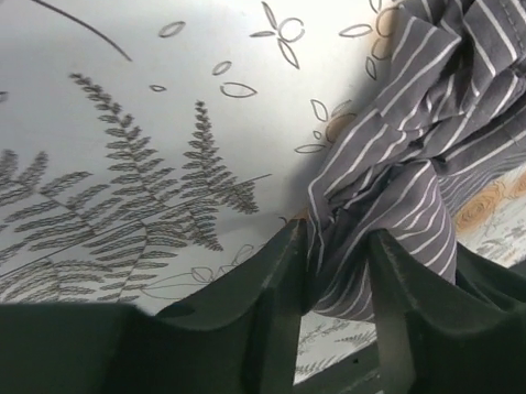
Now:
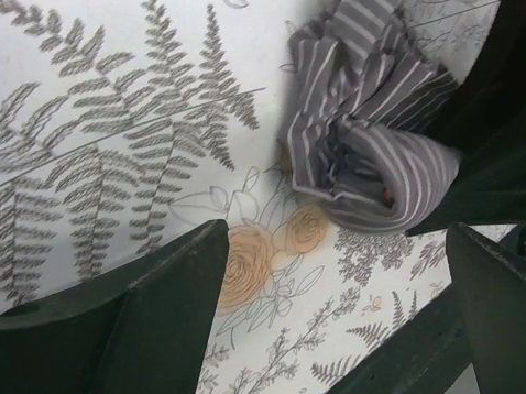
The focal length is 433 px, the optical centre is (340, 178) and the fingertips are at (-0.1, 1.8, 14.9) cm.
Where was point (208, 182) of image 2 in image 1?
[189, 265]
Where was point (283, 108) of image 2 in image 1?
[293, 187]
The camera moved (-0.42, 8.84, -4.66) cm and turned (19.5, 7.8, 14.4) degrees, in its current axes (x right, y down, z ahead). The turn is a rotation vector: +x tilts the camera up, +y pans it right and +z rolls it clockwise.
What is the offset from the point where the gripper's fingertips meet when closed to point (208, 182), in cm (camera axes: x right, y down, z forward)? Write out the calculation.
Match in image 1: (189, 265)
Lens distortion: small
Without the rotation = (189, 265) rotated by (-19.5, -7.8, -14.4) degrees = (142, 502)
Shift in y = 502 - 182 = 320 px
Pixels from centre = 502 - 178 = 324 px
Depth = (focal length * move down - pixels from centre * move ahead) / shift = (433 * 8.84 - 324 * (-4.66)) / 320 = (3827.72 - (-1509.84)) / 320 = 5337.56 / 320 = 16.7 cm
Right of the camera = (x - centre x) * depth / focal length = (208 - 340) * 16.7 / 433 = -5.1 cm
Down from the camera = (y - centre y) * depth / focal length = (182 - 178) * 16.7 / 433 = 0.2 cm
Offset = (right, down, depth) - fingertips = (-5.1, 0.2, 16.7) - (-0.1, 1.8, 14.9) = (-5.0, -1.6, 1.8) cm
Would the fingertips close on that exact spot? no
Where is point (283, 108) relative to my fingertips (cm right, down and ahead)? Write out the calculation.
Match in image 1: (293, 187)
Lens distortion: small
Without the rotation = (293, 187) rotated by (-19.5, -7.8, -14.4) degrees = (250, 363)
Shift in y = 363 - 108 = 255 px
Pixels from centre = 363 - 178 = 185 px
Depth = (focal length * move down - pixels from centre * move ahead) / shift = (433 * 8.84 - 185 * (-4.66)) / 255 = (3827.72 - (-862.1)) / 255 = 4689.82 / 255 = 18.4 cm
Right of the camera = (x - centre x) * depth / focal length = (283 - 340) * 18.4 / 433 = -2.4 cm
Down from the camera = (y - centre y) * depth / focal length = (108 - 178) * 18.4 / 433 = -3.0 cm
Offset = (right, down, depth) - fingertips = (-2.4, -3.0, 18.4) - (-0.1, 1.8, 14.9) = (-2.3, -4.8, 3.5) cm
Would the fingertips close on that exact spot? no
